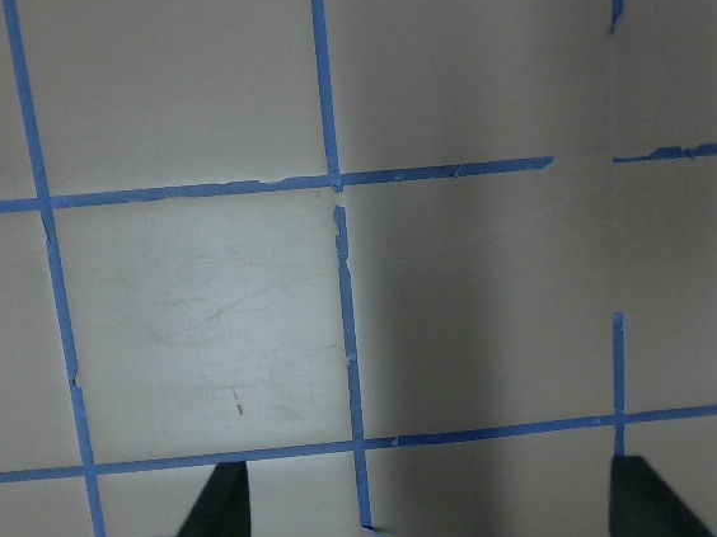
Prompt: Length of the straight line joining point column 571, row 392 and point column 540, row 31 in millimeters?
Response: Looks like 317 mm.

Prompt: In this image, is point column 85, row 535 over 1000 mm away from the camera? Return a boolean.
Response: False

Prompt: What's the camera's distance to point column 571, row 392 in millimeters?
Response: Maybe 533 mm.

